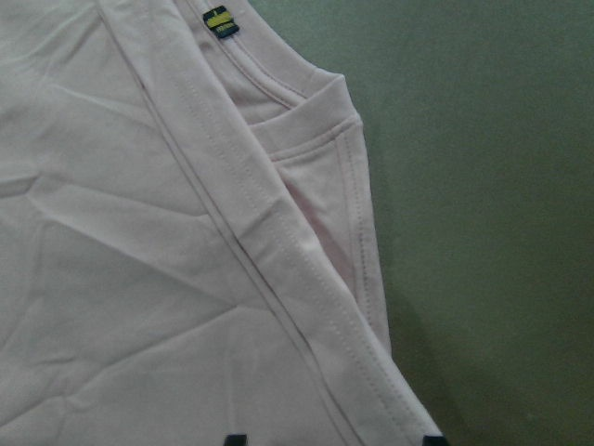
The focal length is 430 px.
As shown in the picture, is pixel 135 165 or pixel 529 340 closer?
pixel 529 340

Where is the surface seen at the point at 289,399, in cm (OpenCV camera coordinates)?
(-0.3, 6.7, 16.2)

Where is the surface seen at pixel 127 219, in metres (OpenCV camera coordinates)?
(-0.073, -0.001, 0.184)

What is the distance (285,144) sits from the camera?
7.31 inches

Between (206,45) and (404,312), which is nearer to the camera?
(404,312)

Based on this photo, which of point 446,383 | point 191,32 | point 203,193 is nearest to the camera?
point 446,383

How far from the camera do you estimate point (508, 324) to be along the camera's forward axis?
162 millimetres

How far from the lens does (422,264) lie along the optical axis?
0.558 ft

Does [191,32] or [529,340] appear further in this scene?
[191,32]

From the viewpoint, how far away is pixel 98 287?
0.585ft

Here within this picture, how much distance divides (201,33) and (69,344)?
0.149 metres

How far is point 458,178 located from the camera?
6.95 inches

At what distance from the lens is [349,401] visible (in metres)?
0.159

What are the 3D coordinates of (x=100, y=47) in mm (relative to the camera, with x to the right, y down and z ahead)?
(-94, -83, 204)

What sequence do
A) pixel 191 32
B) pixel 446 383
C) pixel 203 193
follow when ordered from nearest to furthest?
pixel 446 383
pixel 203 193
pixel 191 32

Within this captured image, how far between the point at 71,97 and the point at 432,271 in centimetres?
17.9

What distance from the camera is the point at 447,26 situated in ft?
0.631

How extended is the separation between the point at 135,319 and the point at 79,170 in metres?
0.072

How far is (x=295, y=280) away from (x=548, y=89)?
0.439 ft

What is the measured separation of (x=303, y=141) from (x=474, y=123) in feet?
0.239

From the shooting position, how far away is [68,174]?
0.626 feet

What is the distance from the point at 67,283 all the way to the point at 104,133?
0.223 feet

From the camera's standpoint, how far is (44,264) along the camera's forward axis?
0.600ft
